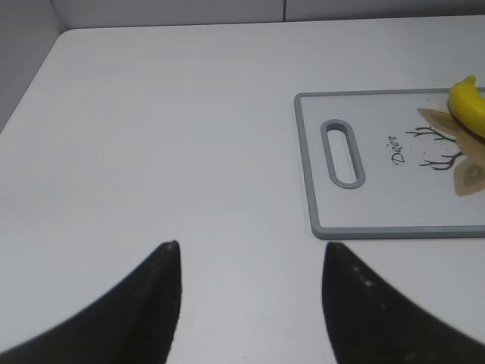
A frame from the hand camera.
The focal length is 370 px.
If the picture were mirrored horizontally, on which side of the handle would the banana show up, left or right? left
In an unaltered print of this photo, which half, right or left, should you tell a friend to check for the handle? right
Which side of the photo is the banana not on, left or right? left
